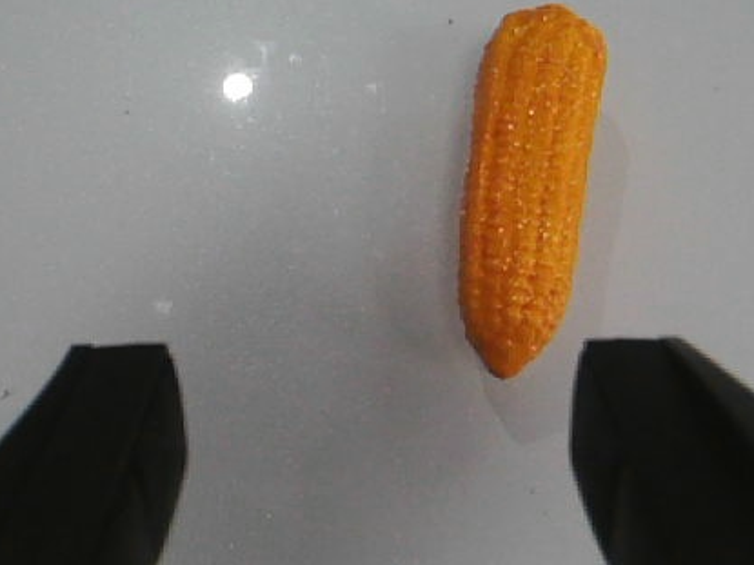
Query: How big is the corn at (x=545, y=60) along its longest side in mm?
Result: 134
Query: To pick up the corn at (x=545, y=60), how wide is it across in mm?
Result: 40
